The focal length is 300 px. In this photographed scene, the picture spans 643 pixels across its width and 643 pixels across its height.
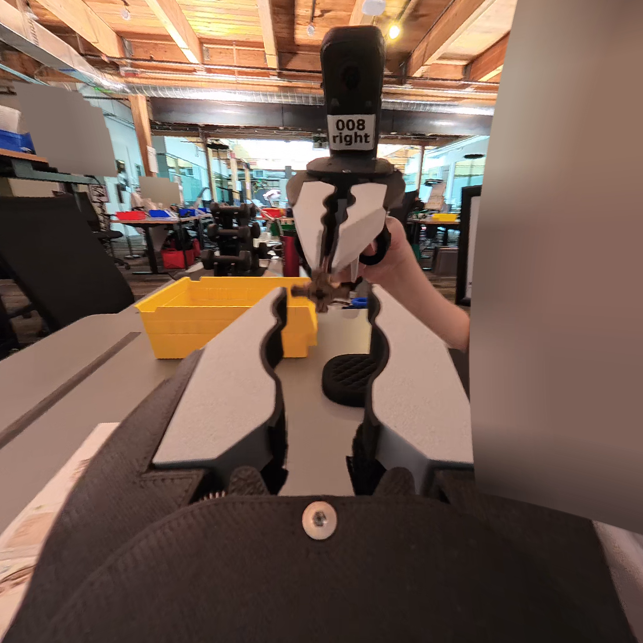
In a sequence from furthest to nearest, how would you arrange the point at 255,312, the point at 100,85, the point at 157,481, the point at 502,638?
the point at 100,85 → the point at 255,312 → the point at 157,481 → the point at 502,638

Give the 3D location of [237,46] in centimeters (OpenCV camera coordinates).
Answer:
(-135.5, -450.5, 478.8)

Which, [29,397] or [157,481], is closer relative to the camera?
[157,481]

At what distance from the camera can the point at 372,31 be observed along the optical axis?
0.189m

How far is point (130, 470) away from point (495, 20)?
19.734ft

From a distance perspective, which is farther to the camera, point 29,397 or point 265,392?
point 29,397

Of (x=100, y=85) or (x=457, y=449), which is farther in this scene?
(x=100, y=85)

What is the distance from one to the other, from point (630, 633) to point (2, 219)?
1.091m

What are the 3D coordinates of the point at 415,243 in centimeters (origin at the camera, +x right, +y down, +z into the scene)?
(158.7, -131.2, 487.3)

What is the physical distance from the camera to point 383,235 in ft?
0.722

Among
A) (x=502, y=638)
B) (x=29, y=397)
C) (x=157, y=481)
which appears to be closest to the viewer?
(x=502, y=638)

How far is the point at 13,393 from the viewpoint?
43.5cm

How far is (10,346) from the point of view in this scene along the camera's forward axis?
1.974 meters

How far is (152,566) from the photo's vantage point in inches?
1.85

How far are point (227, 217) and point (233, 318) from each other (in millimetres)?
795

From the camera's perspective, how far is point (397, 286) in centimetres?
34.2

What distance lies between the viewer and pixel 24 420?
0.383 m

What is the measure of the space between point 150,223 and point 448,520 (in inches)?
178.97

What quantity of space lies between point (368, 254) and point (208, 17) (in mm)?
5924

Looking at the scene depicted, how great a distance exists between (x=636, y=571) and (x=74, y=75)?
21.772ft

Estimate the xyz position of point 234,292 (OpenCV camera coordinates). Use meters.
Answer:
(-0.198, -0.066, 0.684)

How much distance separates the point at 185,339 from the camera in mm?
510

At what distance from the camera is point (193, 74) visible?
4746 millimetres
